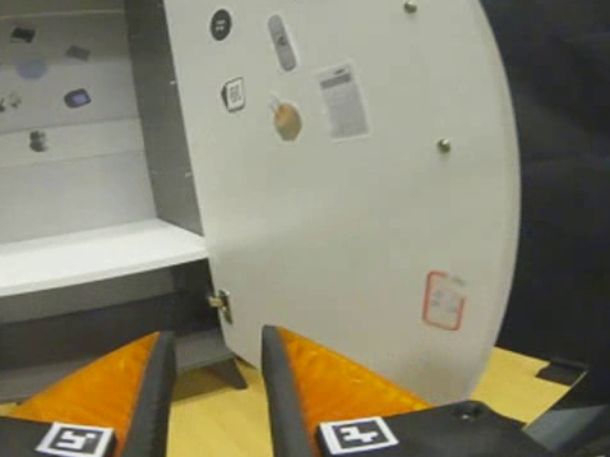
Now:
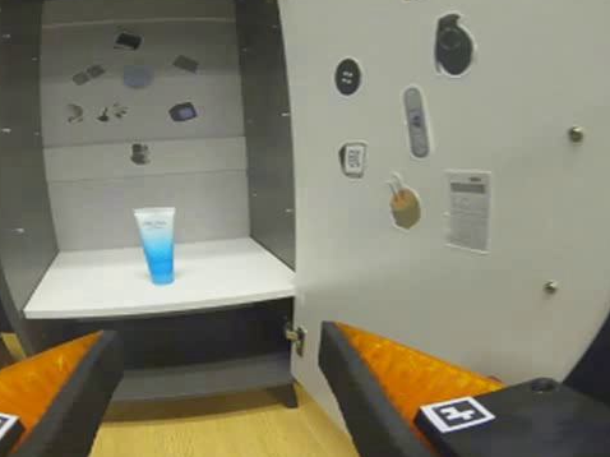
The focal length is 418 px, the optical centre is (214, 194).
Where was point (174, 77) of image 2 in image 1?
[67, 65]
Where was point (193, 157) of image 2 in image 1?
[90, 141]
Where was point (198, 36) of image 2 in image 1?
[89, 27]
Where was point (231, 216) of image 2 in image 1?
[134, 198]
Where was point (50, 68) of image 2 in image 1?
out of view
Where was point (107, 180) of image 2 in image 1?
[8, 170]
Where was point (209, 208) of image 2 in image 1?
[112, 191]
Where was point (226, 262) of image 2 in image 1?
[133, 239]
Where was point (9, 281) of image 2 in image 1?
out of view
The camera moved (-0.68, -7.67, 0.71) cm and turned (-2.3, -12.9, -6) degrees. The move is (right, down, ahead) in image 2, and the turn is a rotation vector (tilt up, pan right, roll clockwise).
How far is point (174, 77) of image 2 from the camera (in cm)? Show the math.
In image 1: (67, 65)
Lens distortion: too large to triangulate
Depth by eye: about 72.2 cm
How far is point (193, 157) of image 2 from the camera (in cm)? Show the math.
In image 1: (90, 141)
Lens distortion: too large to triangulate
Depth by eye: about 75.1 cm
